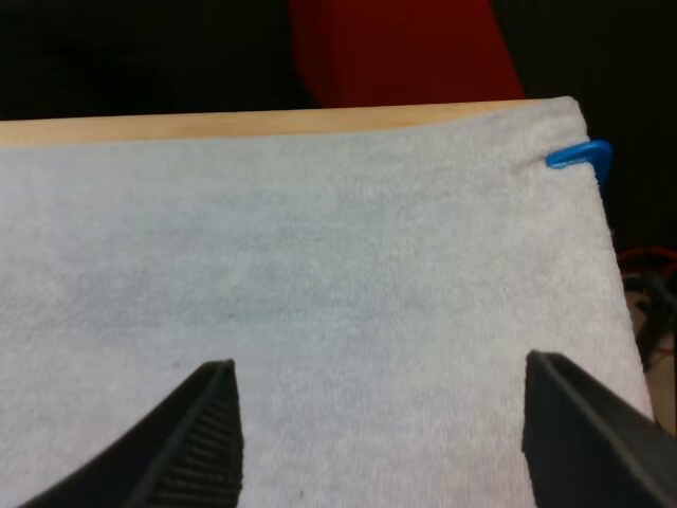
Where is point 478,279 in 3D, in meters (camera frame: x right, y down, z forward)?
(0.102, 0.012, 0.494)

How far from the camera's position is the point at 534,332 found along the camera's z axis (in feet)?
1.53

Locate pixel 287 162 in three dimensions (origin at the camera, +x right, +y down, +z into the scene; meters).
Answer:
(-0.053, -0.091, 0.580)

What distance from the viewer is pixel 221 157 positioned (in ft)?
1.93

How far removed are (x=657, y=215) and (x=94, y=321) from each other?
1038mm

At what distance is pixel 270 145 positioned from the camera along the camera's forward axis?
592 millimetres

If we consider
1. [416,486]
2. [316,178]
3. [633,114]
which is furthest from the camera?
[633,114]

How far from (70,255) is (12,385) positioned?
11.7 centimetres

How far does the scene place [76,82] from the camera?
696mm

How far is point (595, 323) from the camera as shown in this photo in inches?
18.35

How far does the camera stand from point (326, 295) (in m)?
0.50

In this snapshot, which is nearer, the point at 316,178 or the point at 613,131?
the point at 316,178

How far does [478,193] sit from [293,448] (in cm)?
25.9

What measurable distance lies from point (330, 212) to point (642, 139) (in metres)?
0.72

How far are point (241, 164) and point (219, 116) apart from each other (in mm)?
68

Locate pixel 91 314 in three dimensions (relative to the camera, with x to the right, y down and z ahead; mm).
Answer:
(-197, 40, 503)

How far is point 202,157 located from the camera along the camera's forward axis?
59.1 centimetres

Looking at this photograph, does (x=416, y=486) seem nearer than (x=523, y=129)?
Yes

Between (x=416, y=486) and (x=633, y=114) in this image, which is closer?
(x=416, y=486)

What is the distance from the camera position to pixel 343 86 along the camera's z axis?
92.8cm

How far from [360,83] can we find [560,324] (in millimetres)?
564

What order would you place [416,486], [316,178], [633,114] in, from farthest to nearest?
[633,114], [316,178], [416,486]

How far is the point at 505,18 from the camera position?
2.864 ft
